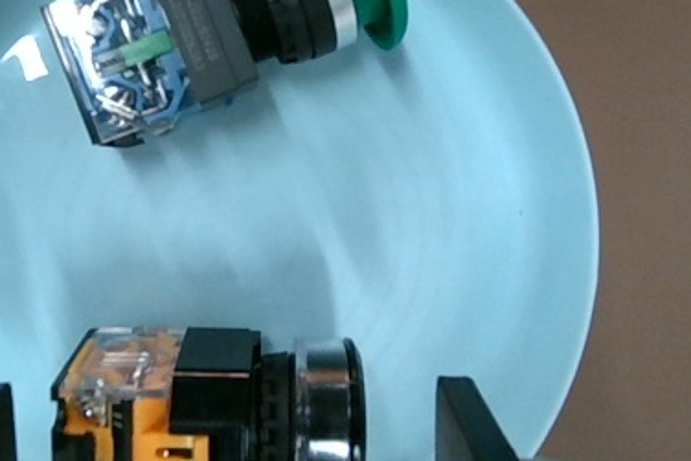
> Is the light blue plate located at column 453, row 210 left or right of the gripper, and by how much in mm? Tell me briefly.
Probably 59mm right.
> Estimate the distance between the camera and the light blue plate located at column 453, row 210. I need it in mm. Answer in a sentence.
The camera is 195mm from the light blue plate located at column 453, row 210.
> How far are the tips of the gripper jaws from the orange switch located at column 204, row 427 in mm? Tell me briefly.
Around 15mm to the orange switch located at column 204, row 427.
